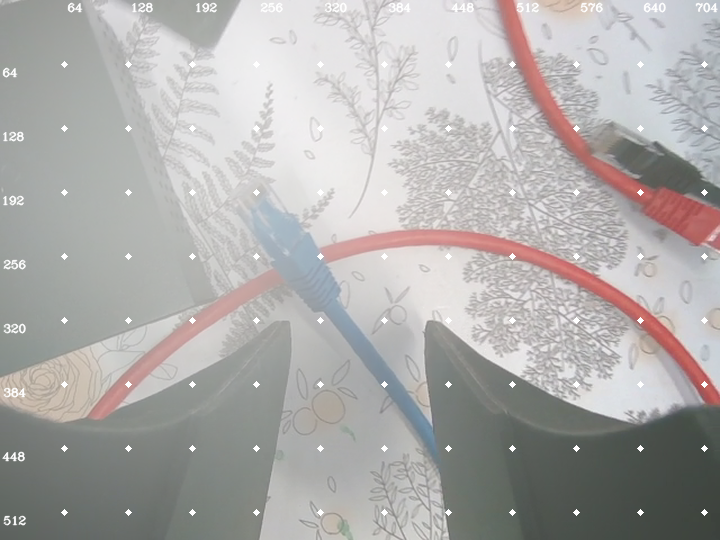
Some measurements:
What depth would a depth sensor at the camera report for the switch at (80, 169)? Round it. I'd estimate 13 cm.
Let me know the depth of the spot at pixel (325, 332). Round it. About 16 cm from the camera.
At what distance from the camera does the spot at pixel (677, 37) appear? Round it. Somewhere near 17 cm.
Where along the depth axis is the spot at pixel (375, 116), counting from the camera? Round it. The camera is 16 cm from the spot at pixel (375, 116).
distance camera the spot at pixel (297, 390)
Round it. 16 cm or so.
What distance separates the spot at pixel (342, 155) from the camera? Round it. Looks like 16 cm.
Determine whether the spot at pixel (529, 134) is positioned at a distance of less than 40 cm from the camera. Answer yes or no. Yes.
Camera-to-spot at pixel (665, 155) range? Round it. 15 cm from the camera.
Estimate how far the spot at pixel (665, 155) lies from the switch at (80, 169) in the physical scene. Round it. Close to 19 cm.
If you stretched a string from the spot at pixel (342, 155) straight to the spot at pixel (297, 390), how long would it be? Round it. 9 cm or so.
